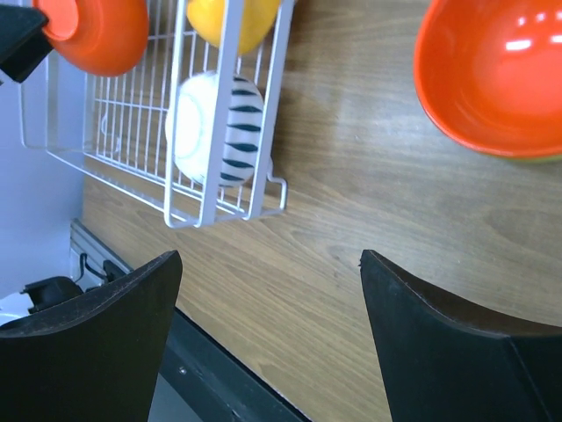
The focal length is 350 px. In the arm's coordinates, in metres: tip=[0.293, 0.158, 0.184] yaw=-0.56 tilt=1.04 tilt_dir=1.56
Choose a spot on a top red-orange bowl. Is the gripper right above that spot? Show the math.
Top red-orange bowl: at (100, 35)
Where the gripper would land: (414, 229)
Gap right in the picture ~ -0.242 m
Gap up in the picture ~ 0.181 m
Picture right, in the arm's axes = (cos(yaw), sin(yaw)) = (cos(-0.56), sin(-0.56)) = (0.847, -0.531)
Picture up, in the arm's axes = (-sin(yaw), cos(yaw)) = (0.531, 0.847)
Move = gap right * picture right + gap up * picture up = -0.242 * (0.847, -0.531) + 0.181 * (0.531, 0.847) = (-0.109, 0.282) m
New position = tip + move = (0.293, 0.158) + (-0.109, 0.282) = (0.184, 0.440) m
Length of the move = sqrt((-0.109)**2 + 0.282**2) = 0.302 m
Lined up (within 0.02 m)? 0.302 >= 0.02, so no
